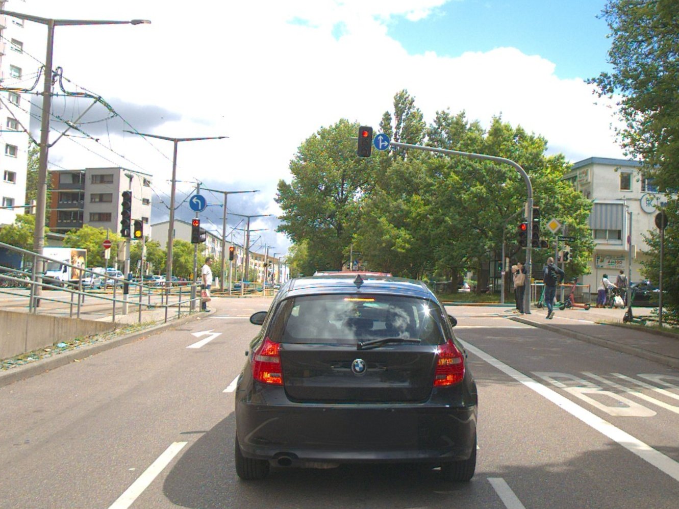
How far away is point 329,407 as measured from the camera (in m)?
5.28

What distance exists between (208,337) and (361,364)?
12812mm

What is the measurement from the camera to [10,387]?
10.2 meters

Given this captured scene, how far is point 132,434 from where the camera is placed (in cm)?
754

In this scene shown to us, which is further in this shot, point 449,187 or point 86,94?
point 449,187

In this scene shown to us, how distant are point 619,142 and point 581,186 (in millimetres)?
42956

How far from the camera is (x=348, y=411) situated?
5.23 m

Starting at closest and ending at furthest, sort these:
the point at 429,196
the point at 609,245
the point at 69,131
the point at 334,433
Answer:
1. the point at 334,433
2. the point at 69,131
3. the point at 609,245
4. the point at 429,196

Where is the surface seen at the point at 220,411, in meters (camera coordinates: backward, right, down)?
(-8.71, -1.25, 1.57)

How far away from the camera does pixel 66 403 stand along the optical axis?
9114 millimetres

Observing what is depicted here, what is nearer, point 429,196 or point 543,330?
point 543,330

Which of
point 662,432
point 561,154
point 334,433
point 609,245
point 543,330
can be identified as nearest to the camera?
point 334,433

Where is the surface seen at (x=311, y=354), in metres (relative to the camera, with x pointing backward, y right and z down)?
(-5.44, -0.18, 0.63)

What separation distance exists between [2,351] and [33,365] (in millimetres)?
572

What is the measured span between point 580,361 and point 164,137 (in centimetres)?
4234

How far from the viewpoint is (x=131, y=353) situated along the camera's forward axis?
1436 centimetres

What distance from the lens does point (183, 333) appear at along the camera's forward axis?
1909 centimetres

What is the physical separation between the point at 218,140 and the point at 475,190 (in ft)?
57.3

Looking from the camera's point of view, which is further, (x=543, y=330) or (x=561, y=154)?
(x=561, y=154)

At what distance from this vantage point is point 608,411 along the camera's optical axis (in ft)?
29.1

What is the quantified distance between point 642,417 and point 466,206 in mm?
55521

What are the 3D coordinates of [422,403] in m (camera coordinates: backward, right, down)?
(-5.32, 0.54, 0.92)

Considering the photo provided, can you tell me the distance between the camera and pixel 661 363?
14.1m
